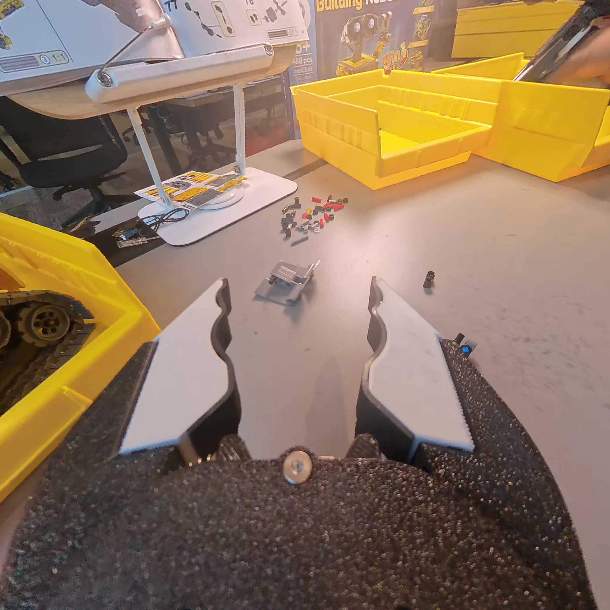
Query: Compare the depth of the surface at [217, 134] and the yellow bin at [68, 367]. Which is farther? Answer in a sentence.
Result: Given the surface at [217, 134] and the yellow bin at [68, 367], the farther one from the lens is the surface at [217, 134].
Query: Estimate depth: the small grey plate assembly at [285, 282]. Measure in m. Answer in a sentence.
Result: Relative to the camera, the small grey plate assembly at [285, 282] sits at a depth of 0.269m.
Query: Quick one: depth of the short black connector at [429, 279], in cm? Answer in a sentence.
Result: From the lens, the short black connector at [429, 279] is about 24.6cm away.
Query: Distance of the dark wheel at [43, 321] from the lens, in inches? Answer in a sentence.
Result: From the viewpoint of this photo, the dark wheel at [43, 321] is 8.5in away.
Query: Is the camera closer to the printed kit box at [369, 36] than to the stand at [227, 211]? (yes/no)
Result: no
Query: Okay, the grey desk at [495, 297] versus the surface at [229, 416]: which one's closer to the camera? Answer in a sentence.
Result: Of the grey desk at [495, 297] and the surface at [229, 416], the lower depth value goes to the surface at [229, 416].
